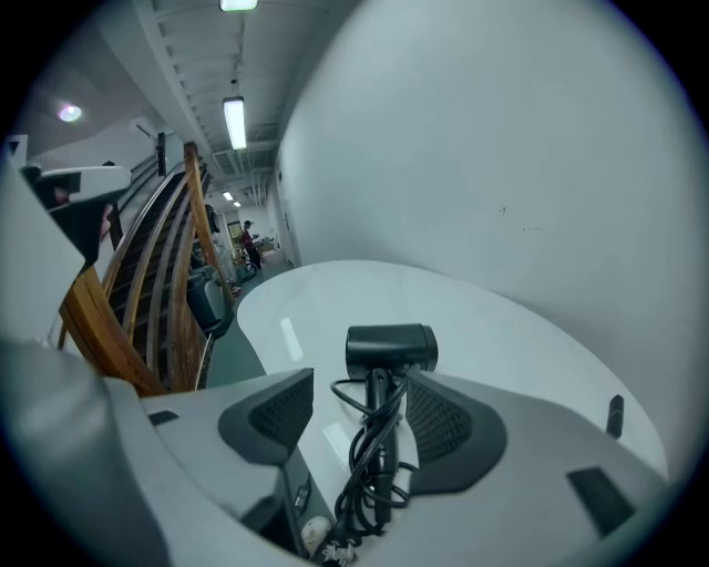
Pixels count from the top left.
- Find the difference in distance from the camera, the spot at 287,205 versus the hair dryer seen at 391,347. Use cm. Answer in JSON.
- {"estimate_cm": 248.9}
- Of the spot at 211,236 and the spot at 476,205, which is a longer way from the camera? Answer in JSON.
- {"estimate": "spot at 211,236"}
- Which one is more in the foreground, the spot at 410,205 or the spot at 287,279? Answer in JSON.
- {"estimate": "spot at 410,205"}
- Depth reading at the spot at 471,302? Use cm. Answer in JSON.
- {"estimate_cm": 38.0}
